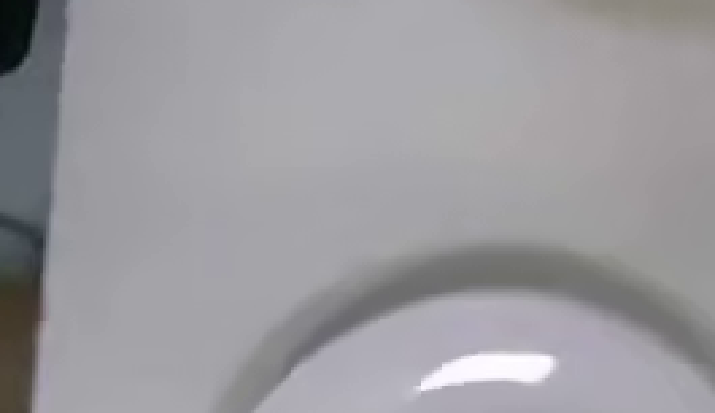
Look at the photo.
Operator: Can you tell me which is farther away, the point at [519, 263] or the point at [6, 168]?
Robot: the point at [6, 168]
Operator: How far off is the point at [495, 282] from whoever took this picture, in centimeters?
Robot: 46.3 centimetres
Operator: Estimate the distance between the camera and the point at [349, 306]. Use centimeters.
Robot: 46.8 centimetres
